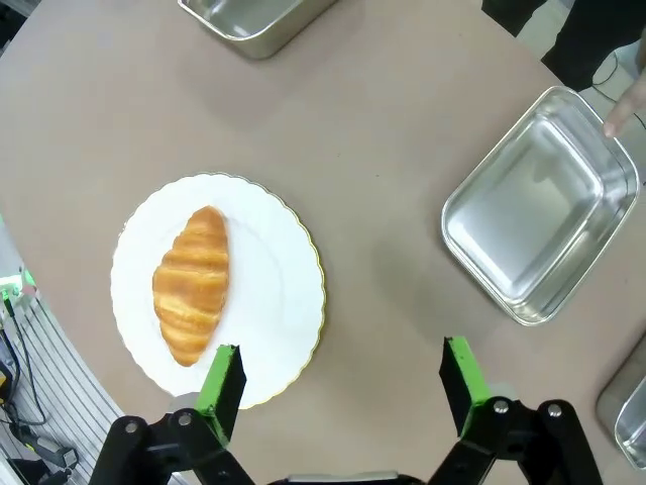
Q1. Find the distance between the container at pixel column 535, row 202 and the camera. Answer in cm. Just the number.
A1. 29.5

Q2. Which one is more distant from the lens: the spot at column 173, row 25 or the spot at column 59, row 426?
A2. spot at column 59, row 426

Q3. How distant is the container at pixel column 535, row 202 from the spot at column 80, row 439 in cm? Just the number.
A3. 82.8

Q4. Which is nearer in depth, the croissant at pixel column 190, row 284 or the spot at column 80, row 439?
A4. croissant at pixel column 190, row 284

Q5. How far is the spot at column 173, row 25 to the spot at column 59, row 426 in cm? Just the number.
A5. 75.0

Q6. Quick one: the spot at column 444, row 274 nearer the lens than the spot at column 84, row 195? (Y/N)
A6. Y

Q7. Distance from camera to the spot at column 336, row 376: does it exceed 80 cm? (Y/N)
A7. N

